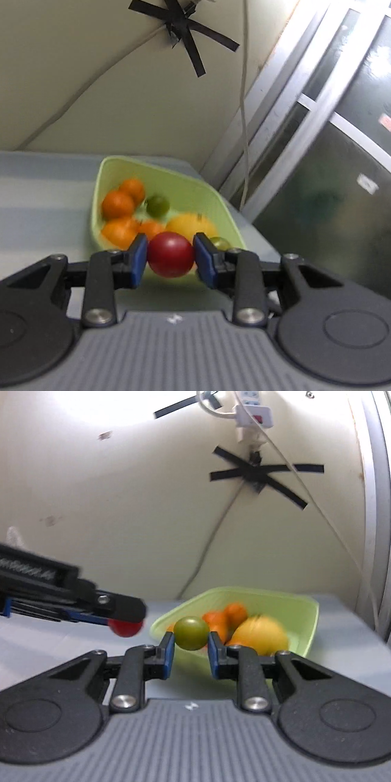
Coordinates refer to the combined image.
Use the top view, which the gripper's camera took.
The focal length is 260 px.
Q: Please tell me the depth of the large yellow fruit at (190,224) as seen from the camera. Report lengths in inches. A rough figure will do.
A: 11
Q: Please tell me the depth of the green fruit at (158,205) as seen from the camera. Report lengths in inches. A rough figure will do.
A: 13
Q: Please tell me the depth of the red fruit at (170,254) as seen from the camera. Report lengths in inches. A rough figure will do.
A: 5
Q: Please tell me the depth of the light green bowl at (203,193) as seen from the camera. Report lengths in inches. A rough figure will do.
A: 15
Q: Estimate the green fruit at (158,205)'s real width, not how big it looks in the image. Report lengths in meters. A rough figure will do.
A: 0.03
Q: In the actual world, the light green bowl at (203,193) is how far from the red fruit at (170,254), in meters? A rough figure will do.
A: 0.25
